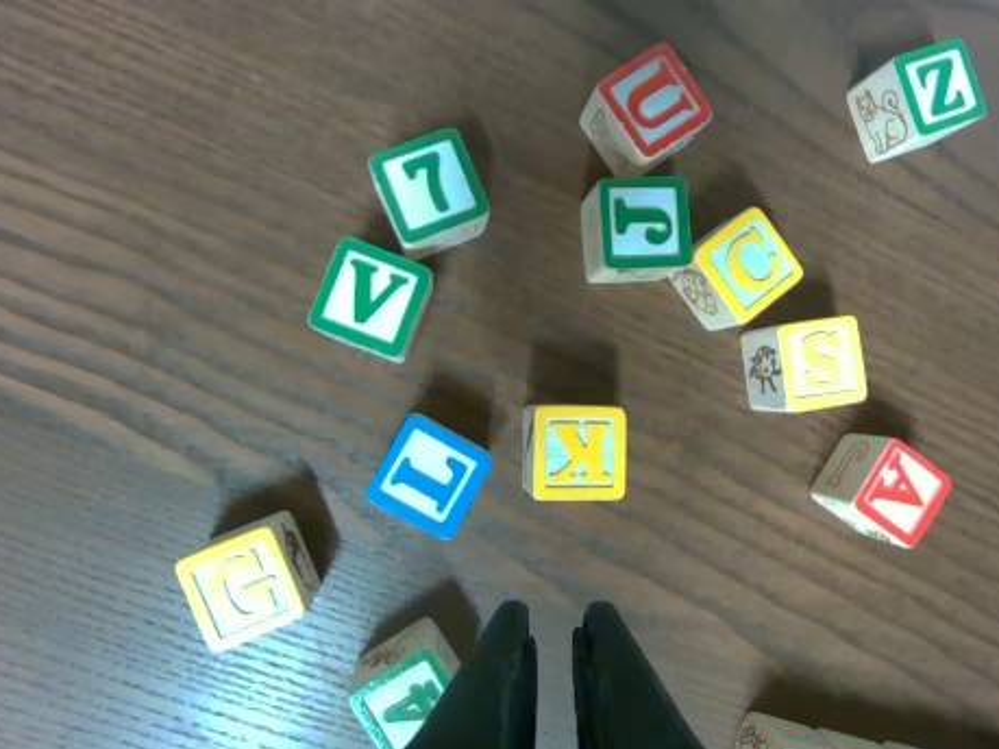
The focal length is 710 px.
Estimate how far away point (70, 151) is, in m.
0.231
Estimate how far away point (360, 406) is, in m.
0.246
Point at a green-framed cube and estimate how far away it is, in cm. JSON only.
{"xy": [377, 284], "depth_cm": 21.7}
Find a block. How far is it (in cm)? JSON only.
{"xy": [247, 580], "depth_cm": 21.1}
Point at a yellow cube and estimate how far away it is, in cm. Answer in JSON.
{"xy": [575, 434], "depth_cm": 22.7}
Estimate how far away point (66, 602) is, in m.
0.231
